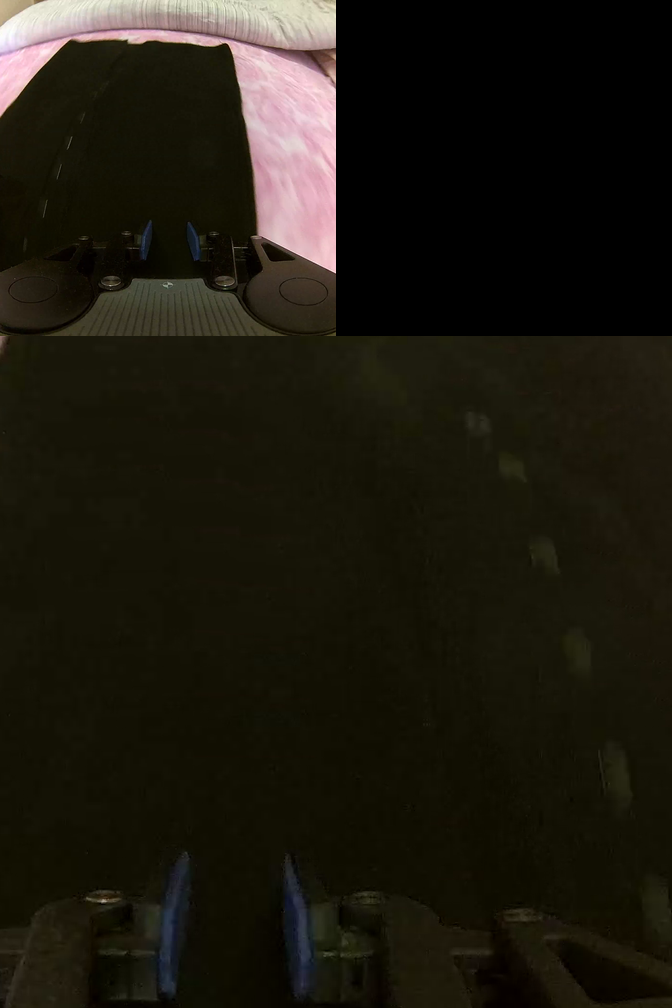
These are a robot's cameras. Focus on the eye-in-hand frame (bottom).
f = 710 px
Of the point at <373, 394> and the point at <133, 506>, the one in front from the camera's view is the point at <133, 506>.
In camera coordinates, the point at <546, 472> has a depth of 10 in.
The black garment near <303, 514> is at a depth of 9 in.
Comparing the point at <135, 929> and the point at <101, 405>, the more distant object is the point at <101, 405>.
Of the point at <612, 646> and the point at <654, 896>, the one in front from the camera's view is the point at <654, 896>.
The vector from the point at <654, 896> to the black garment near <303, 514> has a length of 6 in.
